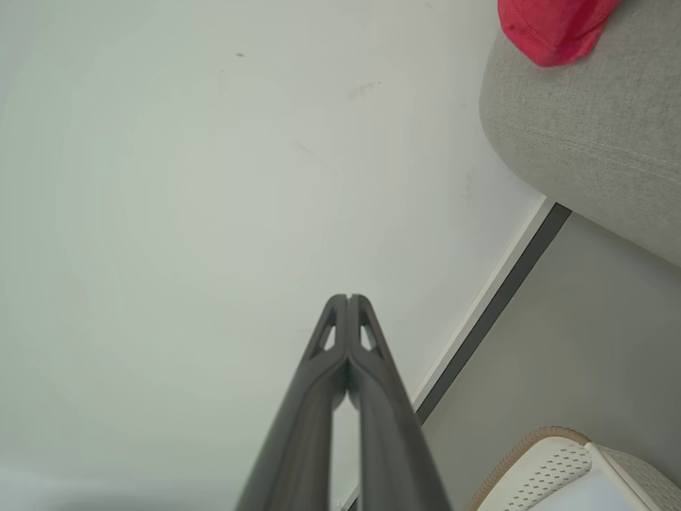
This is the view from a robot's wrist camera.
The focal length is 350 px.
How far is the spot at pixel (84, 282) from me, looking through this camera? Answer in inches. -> 23.1
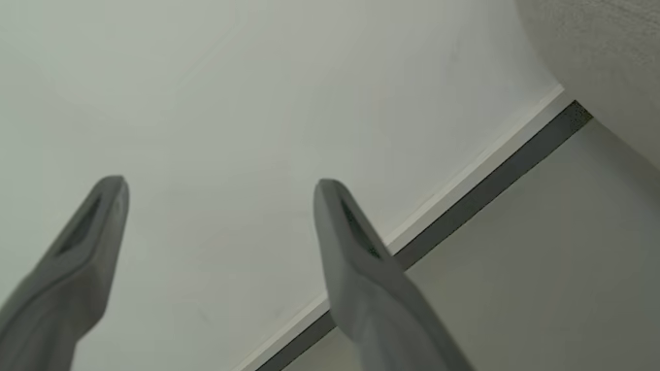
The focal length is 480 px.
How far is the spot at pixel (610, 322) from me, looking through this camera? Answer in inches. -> 21.6
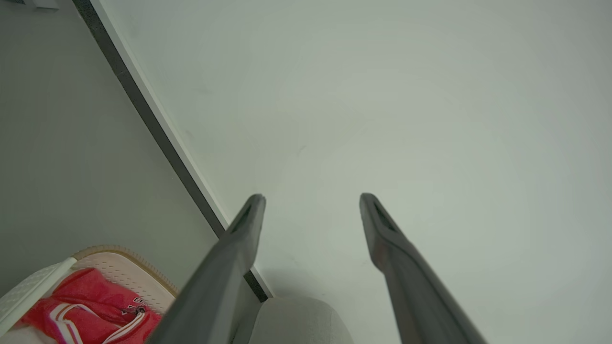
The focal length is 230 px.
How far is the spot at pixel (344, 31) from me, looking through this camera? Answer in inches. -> 18.3
